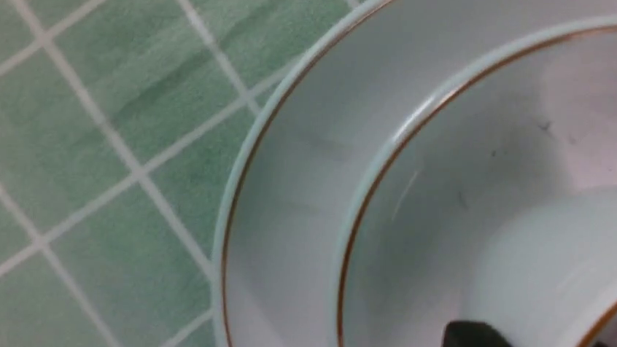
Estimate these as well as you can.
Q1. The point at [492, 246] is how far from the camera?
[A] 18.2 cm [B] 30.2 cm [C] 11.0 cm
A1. A

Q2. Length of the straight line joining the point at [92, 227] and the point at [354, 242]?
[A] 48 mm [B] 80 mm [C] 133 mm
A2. B

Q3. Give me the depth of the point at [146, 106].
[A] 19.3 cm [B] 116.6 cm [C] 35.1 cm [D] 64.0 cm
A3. A

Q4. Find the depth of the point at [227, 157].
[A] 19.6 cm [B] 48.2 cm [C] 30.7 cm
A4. A

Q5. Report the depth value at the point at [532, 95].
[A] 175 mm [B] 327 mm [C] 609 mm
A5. A

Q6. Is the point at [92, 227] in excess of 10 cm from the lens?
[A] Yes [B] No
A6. A

